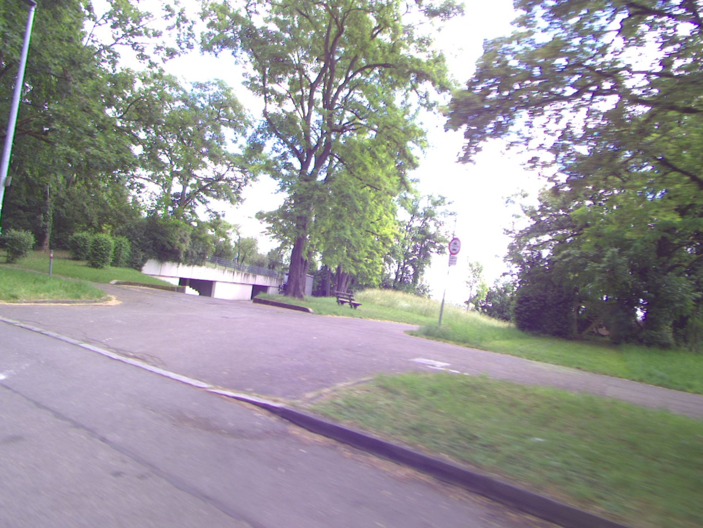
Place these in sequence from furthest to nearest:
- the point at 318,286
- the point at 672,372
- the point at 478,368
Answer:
the point at 318,286
the point at 672,372
the point at 478,368

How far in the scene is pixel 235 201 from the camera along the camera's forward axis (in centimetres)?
3635

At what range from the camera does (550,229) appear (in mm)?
20316

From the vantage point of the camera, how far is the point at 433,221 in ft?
208

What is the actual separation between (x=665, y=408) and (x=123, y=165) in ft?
45.2

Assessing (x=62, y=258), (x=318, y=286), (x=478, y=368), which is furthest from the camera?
(x=318, y=286)

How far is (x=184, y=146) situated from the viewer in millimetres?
15925

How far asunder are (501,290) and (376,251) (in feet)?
83.9

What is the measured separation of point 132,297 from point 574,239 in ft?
62.5

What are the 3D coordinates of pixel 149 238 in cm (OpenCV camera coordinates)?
(-1421, -168, 3109)

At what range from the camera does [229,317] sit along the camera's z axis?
441 inches

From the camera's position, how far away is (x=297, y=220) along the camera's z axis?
19785 mm

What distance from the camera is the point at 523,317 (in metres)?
20.7

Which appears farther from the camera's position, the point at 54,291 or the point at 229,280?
the point at 229,280

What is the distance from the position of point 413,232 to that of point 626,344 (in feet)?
143

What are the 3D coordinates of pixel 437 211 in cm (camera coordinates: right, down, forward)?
(1175, -685, 5846)

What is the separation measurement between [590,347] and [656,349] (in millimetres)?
2051

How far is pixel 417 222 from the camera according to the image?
5971 centimetres

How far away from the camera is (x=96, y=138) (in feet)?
40.5

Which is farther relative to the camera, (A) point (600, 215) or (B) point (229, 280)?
(B) point (229, 280)

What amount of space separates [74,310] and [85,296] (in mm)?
2487

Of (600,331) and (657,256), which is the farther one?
(600,331)

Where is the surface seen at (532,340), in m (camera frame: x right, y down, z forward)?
(7.16, 2.91, 16.77)
